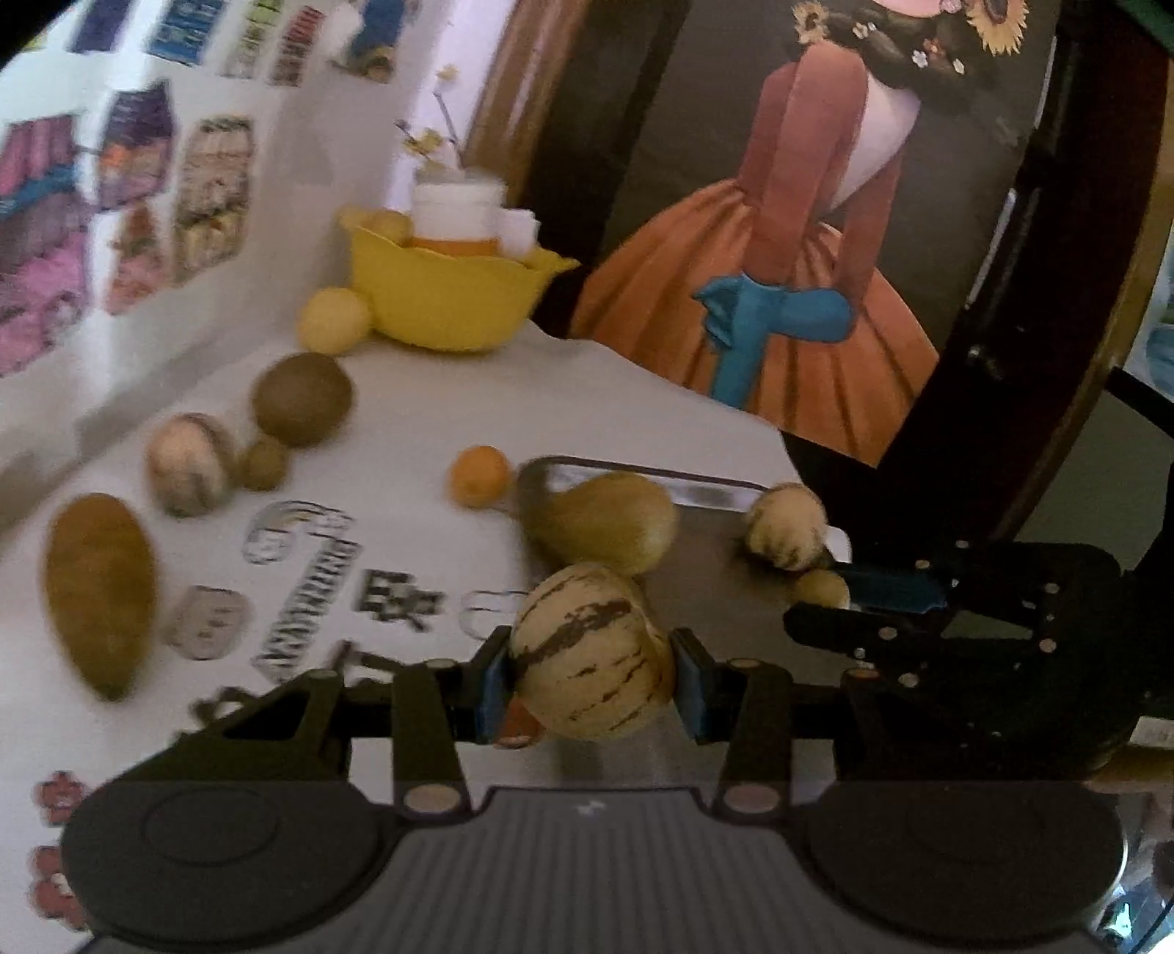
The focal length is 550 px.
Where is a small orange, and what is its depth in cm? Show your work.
Pixel: (480, 475)
Endpoints: (447, 478), (513, 478)
Apparent size = 513 - 447 = 66 px
Actual size ≈ 3.7 cm
Depth = focal length × actual size / apparent size = 550 × 3.7 / 66 = 30.8 cm
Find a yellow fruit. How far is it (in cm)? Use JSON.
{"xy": [334, 319], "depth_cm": 37.2}
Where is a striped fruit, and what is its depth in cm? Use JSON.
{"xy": [191, 462], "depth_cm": 20.0}
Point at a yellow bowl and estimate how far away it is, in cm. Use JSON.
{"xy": [447, 293], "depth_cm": 40.0}
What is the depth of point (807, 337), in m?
0.794
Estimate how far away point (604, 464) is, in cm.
35.9
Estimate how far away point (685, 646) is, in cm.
12.9
